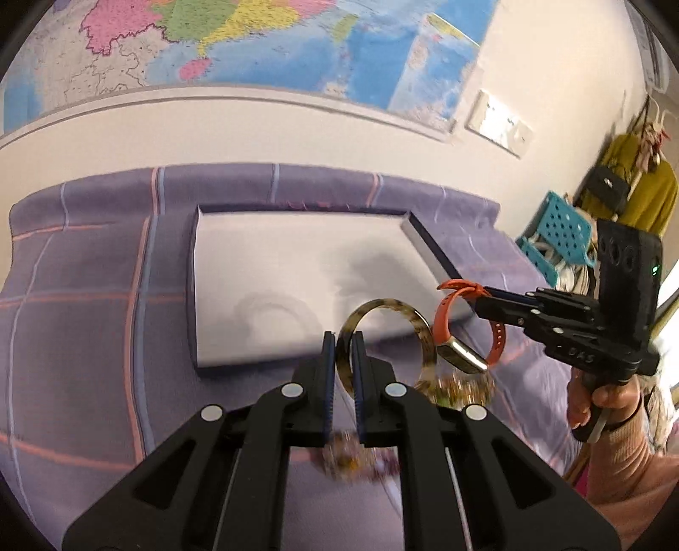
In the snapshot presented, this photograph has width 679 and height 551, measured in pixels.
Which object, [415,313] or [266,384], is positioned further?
[266,384]

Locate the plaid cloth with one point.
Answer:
[85,296]

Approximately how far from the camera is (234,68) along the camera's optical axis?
220mm

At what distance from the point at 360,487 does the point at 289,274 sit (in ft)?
0.681

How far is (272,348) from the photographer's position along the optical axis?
203 millimetres

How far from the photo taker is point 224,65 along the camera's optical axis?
0.693 feet

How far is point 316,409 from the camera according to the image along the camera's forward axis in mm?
72

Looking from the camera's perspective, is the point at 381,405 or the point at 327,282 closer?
the point at 381,405

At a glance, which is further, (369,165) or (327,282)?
(369,165)

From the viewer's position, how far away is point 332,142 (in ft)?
1.153

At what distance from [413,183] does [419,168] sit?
1.32 inches

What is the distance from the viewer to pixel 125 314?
0.553 ft

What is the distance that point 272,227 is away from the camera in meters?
0.300

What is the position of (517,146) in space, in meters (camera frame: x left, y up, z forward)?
(-0.427, 0.310, 0.470)

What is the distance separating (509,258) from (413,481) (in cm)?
53.9

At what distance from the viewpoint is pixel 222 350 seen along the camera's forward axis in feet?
0.613

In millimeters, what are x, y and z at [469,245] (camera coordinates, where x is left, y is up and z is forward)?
(-231, 52, 429)

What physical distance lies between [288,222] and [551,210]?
93.3 cm
